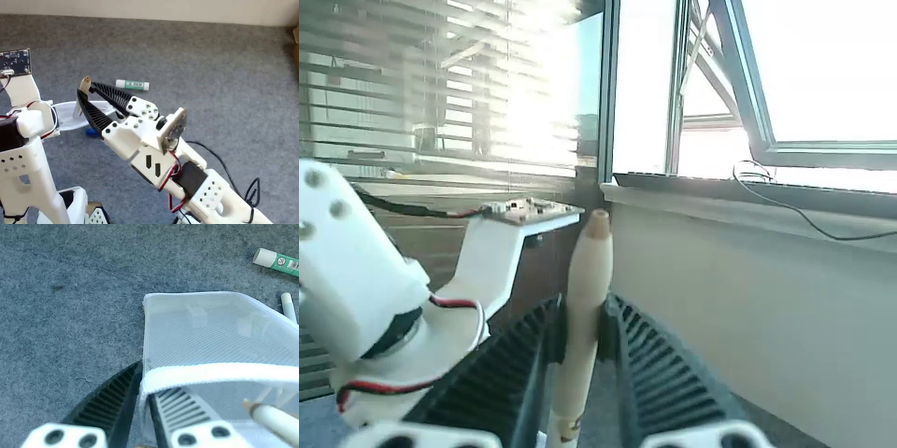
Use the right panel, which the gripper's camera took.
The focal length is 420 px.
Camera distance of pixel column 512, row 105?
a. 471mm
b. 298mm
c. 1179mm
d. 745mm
d.
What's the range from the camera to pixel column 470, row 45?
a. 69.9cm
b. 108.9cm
a.
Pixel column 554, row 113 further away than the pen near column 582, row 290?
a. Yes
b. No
a.
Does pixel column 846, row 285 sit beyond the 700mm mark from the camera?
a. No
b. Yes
a.
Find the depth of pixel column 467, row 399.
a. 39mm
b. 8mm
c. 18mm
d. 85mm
d.
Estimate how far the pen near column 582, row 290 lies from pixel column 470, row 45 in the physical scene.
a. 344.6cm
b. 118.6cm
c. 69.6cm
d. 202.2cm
c.
